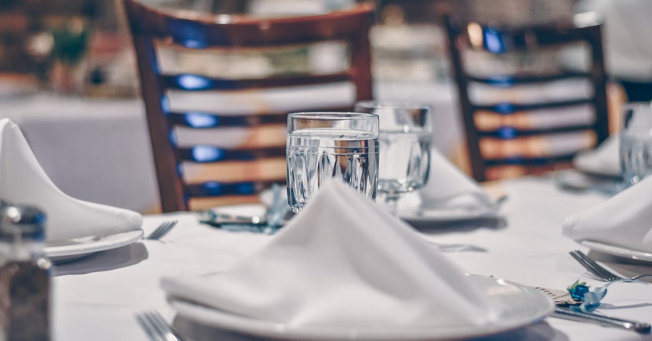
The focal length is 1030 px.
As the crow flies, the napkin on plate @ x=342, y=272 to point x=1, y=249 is 252 millimetres.
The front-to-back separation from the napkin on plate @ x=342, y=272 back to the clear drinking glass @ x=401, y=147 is 369 millimetres.
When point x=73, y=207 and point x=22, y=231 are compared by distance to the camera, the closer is point x=22, y=231.
